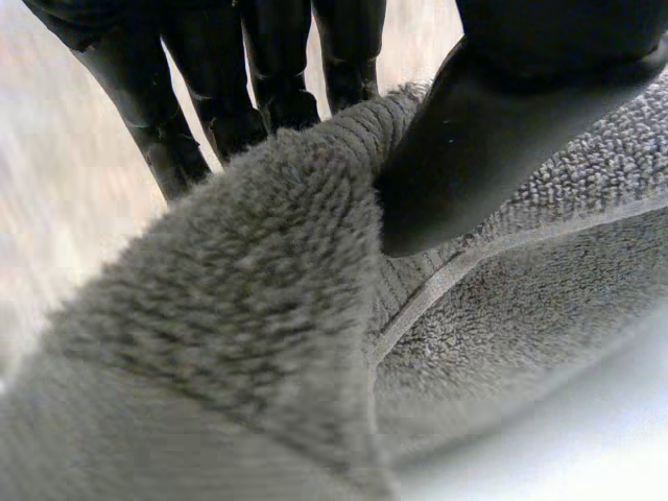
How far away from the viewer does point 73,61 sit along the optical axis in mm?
552

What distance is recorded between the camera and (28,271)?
58.3cm

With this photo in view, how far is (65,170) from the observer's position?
574 millimetres

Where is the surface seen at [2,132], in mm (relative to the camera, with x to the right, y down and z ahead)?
(-440, -162, 538)

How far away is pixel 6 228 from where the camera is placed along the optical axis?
0.56 metres

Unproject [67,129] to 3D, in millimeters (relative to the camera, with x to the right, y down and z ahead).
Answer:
(-372, -173, 564)

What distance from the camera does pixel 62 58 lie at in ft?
1.79

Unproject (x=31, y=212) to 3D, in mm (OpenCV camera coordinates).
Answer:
(-426, -59, 570)

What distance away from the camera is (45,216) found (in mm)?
577

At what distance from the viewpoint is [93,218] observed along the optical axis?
0.60 meters

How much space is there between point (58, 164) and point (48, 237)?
10.6cm

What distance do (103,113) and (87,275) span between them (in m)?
0.24

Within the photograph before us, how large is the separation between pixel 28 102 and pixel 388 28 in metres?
0.56

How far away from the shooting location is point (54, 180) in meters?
0.57

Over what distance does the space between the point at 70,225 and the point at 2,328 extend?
0.573 ft

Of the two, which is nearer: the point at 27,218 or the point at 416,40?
the point at 27,218

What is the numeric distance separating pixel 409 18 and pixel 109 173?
56.3 centimetres

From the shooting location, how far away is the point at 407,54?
729 mm

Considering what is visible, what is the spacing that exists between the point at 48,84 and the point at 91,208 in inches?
6.76
